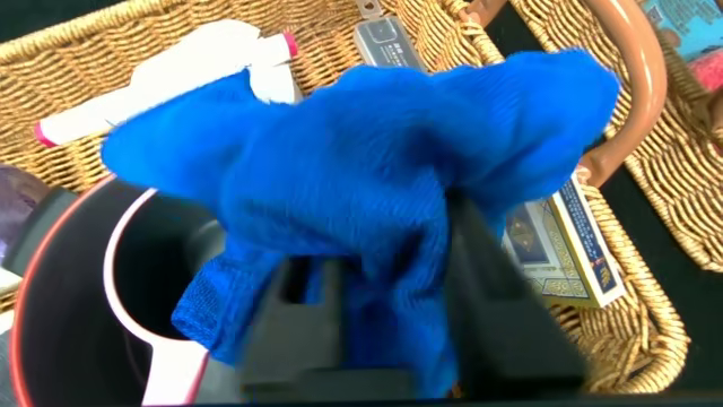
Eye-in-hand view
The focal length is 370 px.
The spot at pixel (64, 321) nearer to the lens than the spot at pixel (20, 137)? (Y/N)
Y.
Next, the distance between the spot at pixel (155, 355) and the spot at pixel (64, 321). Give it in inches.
~2.2 in.
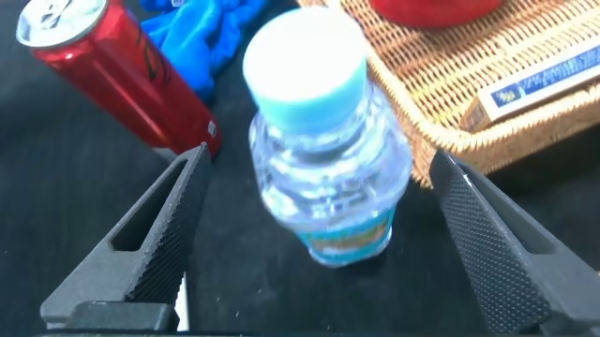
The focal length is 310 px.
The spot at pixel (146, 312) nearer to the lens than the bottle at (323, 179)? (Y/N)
Y.
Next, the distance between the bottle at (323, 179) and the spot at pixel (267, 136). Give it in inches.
~0.9 in.
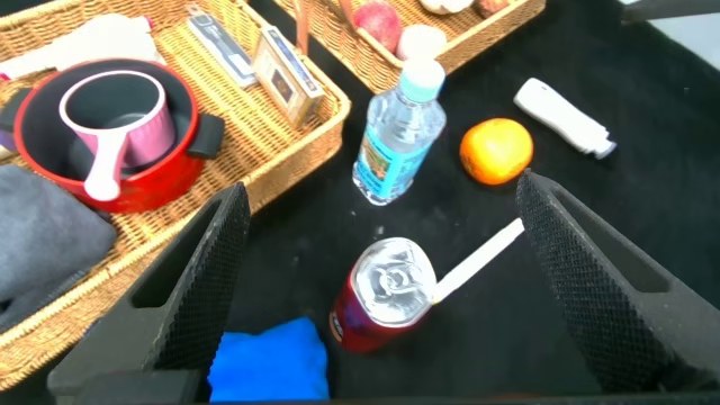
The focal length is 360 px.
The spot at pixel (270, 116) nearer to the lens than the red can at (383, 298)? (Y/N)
N.
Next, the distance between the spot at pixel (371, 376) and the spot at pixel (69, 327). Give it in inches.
~10.0 in.
